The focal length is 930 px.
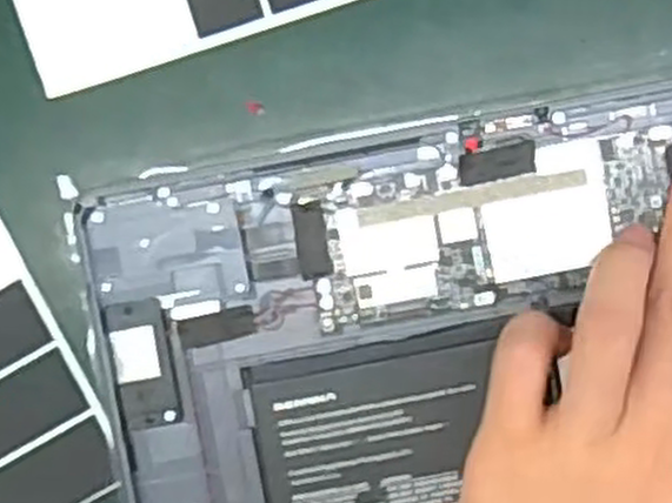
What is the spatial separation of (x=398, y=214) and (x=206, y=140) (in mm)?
78

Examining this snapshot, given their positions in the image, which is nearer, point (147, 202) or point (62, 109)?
point (147, 202)

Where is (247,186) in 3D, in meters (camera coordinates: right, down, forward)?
(-0.027, -0.021, 0.302)

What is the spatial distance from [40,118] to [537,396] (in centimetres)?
19.8

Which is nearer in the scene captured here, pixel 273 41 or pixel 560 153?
pixel 560 153

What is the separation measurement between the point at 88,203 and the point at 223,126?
52 mm

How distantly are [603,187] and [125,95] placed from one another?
16.9cm

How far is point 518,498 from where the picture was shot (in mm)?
251

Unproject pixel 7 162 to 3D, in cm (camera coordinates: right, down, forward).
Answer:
(-11.1, -3.1, 34.1)

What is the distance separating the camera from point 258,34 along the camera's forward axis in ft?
1.077

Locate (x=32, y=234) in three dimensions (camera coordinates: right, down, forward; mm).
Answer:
(-103, -6, 340)

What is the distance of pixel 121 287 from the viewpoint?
0.309m

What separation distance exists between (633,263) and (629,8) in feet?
0.325

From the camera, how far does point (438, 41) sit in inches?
12.46

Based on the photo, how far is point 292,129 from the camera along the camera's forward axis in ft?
1.057

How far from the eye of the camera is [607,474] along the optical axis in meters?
0.243

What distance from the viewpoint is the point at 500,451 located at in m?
0.255

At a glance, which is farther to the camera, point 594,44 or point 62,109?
point 62,109

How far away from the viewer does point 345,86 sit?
1.054ft

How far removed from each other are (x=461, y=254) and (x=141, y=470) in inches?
4.86

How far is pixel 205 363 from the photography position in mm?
308
